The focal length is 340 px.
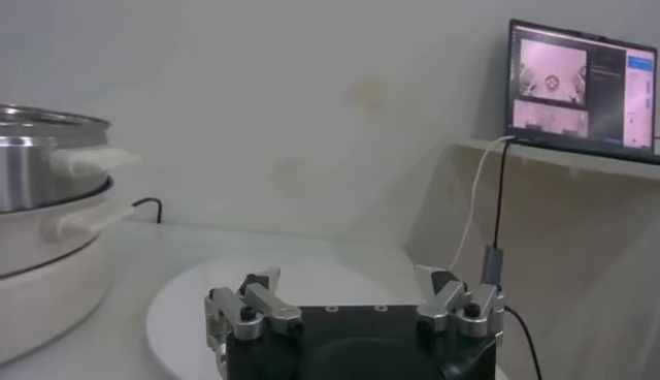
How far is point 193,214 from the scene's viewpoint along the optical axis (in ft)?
2.394

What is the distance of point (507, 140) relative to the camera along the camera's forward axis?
591 millimetres

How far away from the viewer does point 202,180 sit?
719mm

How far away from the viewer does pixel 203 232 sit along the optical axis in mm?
698

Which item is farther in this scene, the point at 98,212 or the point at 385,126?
the point at 385,126

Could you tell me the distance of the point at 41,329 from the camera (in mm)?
320

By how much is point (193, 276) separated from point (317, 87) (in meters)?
0.449

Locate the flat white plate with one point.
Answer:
[179,318]

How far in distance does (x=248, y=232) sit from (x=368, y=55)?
1.497ft

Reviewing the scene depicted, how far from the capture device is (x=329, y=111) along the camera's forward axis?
2.386 ft

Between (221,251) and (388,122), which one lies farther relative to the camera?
(388,122)

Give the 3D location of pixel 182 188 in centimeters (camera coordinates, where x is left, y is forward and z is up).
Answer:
(31.8, 71.7, 1.6)

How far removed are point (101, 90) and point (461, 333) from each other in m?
0.766

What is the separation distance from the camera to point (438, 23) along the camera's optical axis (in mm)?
721

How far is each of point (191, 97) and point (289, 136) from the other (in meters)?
0.211

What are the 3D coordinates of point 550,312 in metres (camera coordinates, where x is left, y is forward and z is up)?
(-0.483, 0.746, -0.257)

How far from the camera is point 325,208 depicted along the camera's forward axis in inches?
30.21
